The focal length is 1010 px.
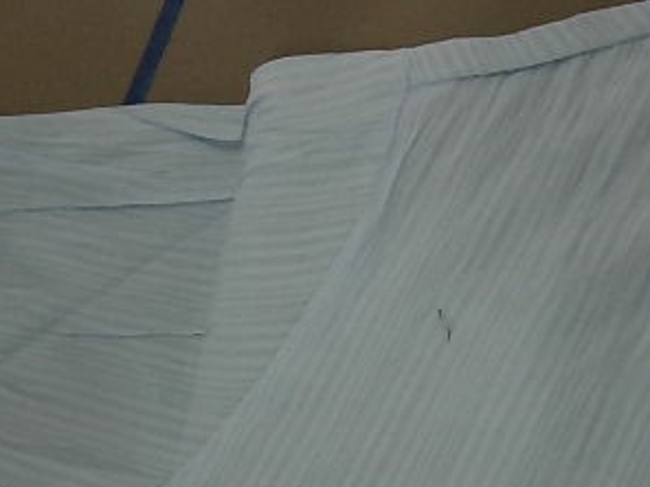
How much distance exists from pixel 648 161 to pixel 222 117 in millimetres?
174

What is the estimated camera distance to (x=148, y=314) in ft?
1.373

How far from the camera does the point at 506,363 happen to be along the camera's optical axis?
342mm

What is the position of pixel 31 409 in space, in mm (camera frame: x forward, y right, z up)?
(434, -119, -69)

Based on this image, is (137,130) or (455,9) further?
(137,130)

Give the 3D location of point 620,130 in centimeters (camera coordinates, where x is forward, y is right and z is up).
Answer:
(34.4, 10.1, 3.9)

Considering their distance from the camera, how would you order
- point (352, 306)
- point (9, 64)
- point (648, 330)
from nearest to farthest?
point (648, 330) → point (352, 306) → point (9, 64)

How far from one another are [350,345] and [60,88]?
18.9cm

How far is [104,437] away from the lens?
41.3 cm

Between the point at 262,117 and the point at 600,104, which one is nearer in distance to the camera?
the point at 600,104

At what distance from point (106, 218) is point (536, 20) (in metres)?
0.194

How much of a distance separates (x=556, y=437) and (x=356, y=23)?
18.2 centimetres

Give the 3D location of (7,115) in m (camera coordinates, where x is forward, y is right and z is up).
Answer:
(0.481, -0.138, 0.056)

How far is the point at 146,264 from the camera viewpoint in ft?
1.395

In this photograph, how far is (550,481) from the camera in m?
0.323

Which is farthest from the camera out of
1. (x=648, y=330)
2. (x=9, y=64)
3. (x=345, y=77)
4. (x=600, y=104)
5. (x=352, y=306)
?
(x=9, y=64)

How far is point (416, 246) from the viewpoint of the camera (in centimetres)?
36.9

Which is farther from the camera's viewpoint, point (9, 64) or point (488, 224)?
point (9, 64)

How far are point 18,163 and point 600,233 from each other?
262mm

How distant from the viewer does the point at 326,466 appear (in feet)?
1.189

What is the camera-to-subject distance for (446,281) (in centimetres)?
36.0

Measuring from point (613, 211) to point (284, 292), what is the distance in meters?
0.128

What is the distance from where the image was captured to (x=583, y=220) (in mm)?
342
